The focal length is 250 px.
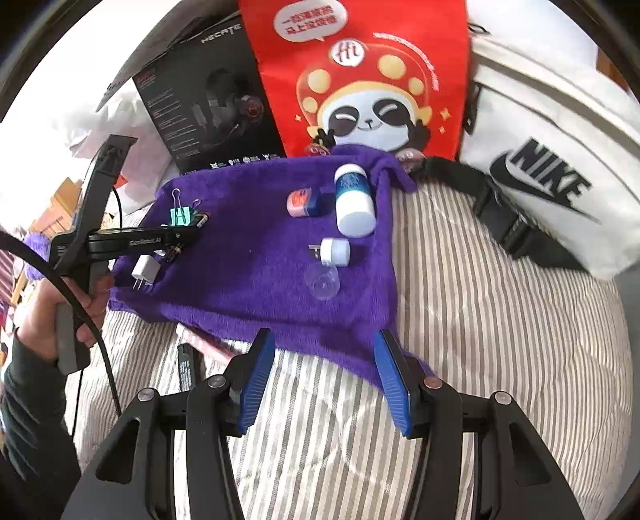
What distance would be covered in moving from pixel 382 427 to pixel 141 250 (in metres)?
0.23

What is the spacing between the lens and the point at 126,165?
0.28 m

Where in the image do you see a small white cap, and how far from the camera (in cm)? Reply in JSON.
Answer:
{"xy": [335, 251], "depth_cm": 20.2}

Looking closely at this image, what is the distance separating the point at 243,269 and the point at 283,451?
0.559 ft

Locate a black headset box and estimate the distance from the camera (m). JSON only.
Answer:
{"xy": [208, 112], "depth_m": 0.263}

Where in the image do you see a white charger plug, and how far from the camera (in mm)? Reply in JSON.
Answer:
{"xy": [143, 270], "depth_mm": 234}

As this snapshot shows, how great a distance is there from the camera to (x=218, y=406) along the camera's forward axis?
6.5 centimetres

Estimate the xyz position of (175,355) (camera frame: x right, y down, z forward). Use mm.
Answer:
(-147, 83, 200)

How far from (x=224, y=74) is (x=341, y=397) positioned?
0.37 meters

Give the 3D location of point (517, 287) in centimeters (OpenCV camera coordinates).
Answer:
(17.9, 1.5, 17.8)

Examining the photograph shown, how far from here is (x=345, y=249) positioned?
20.2cm

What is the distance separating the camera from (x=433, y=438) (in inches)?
2.03

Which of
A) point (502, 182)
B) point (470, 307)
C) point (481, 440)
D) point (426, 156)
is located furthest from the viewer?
point (426, 156)

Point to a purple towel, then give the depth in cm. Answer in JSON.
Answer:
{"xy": [256, 280], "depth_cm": 22.6}

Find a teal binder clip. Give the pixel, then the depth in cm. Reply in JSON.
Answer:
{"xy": [179, 216], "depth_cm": 29.1}

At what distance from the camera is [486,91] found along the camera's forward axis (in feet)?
0.55

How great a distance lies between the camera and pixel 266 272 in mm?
229

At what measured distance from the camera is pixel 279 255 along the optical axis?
0.24 metres

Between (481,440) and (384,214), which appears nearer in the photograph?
(481,440)

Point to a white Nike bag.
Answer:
(540, 176)

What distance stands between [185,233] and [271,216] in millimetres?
103

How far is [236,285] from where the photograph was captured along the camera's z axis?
0.23 metres

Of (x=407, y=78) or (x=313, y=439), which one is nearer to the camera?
(x=313, y=439)
